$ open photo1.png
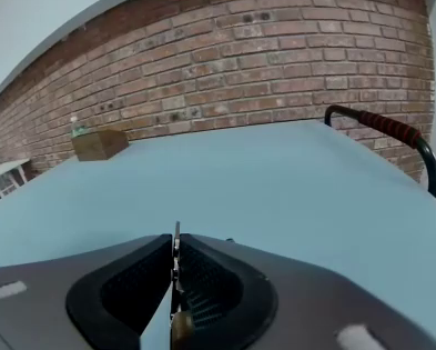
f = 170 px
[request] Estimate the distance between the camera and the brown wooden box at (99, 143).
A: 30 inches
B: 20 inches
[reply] B
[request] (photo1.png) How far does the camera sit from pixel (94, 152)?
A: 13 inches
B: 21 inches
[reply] B
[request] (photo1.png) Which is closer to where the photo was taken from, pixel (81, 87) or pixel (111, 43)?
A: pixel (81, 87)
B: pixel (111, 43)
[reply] B
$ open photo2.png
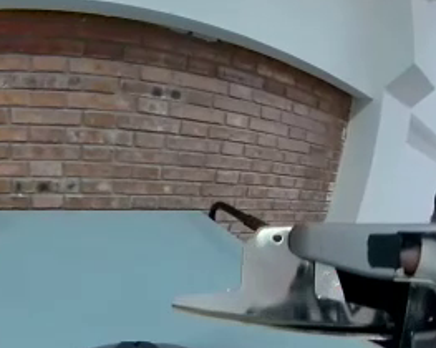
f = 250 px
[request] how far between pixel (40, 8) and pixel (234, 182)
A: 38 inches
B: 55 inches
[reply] A
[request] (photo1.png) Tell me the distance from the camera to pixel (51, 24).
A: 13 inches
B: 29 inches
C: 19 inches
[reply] A
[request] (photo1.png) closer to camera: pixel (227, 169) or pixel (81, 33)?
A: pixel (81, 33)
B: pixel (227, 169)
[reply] B
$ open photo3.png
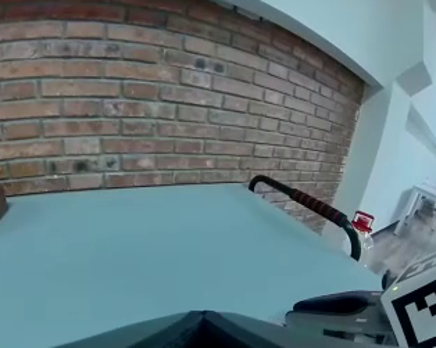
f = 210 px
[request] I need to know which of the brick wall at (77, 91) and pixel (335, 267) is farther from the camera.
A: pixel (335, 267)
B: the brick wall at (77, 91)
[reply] B
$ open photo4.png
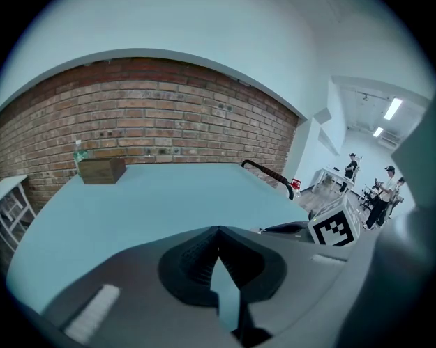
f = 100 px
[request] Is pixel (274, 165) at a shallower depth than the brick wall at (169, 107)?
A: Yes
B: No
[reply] B
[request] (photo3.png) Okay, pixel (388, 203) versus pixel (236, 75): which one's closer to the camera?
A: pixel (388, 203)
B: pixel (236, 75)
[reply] B
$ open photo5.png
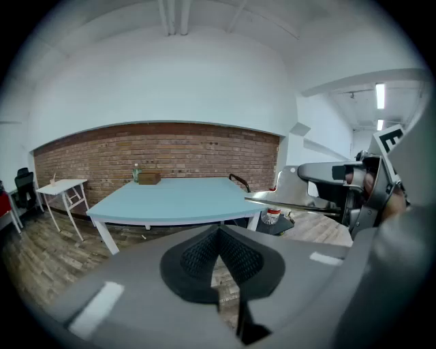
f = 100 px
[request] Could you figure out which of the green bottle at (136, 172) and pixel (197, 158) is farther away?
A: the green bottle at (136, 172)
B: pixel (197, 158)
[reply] B
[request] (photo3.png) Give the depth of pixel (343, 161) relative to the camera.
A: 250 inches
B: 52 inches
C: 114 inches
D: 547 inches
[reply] B
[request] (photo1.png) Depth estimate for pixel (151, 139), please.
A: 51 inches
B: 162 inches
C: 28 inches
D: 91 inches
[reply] C
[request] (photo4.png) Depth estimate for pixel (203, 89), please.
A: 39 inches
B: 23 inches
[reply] B
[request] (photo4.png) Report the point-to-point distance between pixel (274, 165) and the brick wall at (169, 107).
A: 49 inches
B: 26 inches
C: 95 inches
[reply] A
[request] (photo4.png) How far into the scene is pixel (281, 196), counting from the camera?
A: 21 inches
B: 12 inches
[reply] A
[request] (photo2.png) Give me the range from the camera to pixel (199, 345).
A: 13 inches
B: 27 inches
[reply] A
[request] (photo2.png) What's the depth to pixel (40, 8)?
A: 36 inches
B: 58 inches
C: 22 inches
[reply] C
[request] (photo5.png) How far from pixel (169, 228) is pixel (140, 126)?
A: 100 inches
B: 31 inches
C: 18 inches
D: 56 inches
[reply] D
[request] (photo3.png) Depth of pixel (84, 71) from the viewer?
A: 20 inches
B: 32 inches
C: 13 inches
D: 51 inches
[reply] A
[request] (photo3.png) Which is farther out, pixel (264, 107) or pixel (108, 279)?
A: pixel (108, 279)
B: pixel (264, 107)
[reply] B
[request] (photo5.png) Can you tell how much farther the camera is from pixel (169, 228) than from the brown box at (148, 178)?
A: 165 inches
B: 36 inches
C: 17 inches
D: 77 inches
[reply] C
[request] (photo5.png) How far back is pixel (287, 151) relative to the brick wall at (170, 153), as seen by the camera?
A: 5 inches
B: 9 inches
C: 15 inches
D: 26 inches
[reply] B
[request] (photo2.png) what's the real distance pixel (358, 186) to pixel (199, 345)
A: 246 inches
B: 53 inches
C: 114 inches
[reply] B
